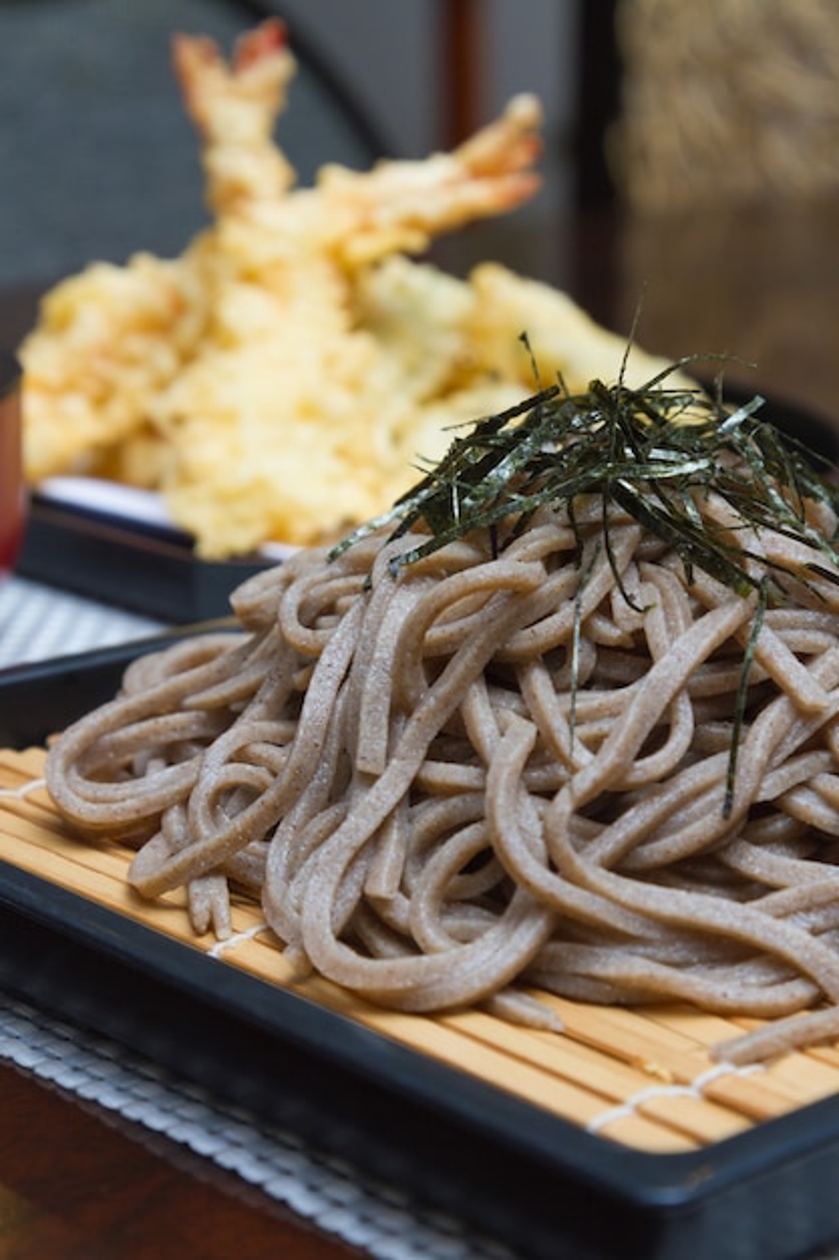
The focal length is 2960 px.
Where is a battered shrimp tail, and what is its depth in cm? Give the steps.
Pixel: (435, 188)
Endpoints: (343, 228), (540, 143)
Span in the image = √((540 − 343)² + (228 − 143)²) = 215 px
True span ≈ 6.0 cm
Depth = focal length × true span ÷ span in the image = 2960 × 6.0 ÷ 215 = 82.6 cm
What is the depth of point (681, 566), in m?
0.548
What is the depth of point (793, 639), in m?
0.544
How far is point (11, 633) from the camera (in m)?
0.715
